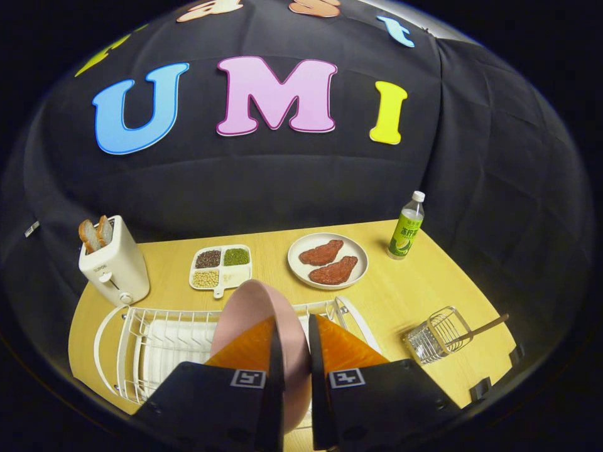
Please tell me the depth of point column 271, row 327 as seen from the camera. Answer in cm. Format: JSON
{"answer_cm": 12.1}
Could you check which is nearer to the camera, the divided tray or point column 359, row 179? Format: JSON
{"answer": "divided tray"}
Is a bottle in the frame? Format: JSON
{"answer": true}
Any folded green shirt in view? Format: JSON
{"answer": false}
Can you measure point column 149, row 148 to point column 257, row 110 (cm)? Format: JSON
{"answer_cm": 31.3}
